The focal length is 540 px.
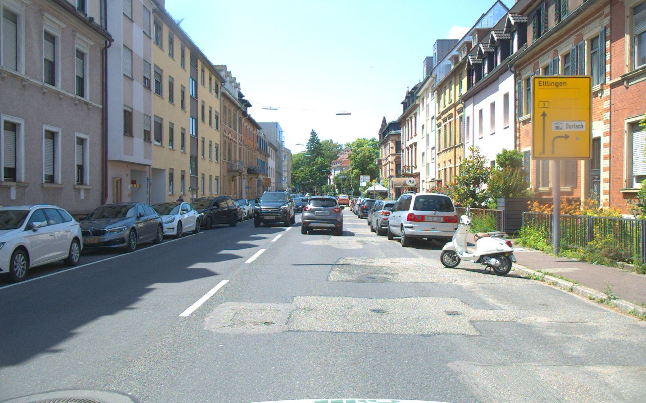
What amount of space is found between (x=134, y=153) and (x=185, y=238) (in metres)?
6.61

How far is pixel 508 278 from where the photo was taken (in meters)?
10.9

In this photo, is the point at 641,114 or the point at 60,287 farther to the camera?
the point at 641,114

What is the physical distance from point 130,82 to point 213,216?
760 cm

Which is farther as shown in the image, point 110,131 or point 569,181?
point 110,131

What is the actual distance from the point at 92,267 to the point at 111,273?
1.47 metres

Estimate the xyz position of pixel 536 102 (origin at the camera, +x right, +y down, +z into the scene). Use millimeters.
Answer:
(5321, -2324, 13857)

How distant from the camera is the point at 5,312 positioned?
25.5ft

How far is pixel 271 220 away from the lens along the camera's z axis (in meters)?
29.2

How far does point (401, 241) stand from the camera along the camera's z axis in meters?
20.3

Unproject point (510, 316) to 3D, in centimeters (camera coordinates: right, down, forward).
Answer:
(245, 152, 733)

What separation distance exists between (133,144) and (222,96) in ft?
83.7

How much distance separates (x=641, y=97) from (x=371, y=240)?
31.6ft

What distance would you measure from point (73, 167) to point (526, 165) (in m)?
19.4

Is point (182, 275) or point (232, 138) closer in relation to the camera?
point (182, 275)

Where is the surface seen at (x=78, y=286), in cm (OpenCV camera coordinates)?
(-460, 156, 1003)

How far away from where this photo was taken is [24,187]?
57.8ft

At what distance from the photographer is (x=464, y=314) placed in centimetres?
739

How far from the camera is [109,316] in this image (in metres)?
7.27

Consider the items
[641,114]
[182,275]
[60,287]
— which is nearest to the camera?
[60,287]

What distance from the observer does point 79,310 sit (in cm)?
769

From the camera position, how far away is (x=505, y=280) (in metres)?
10.4

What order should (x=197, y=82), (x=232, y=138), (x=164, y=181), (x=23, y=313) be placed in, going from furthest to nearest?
(x=232, y=138)
(x=197, y=82)
(x=164, y=181)
(x=23, y=313)
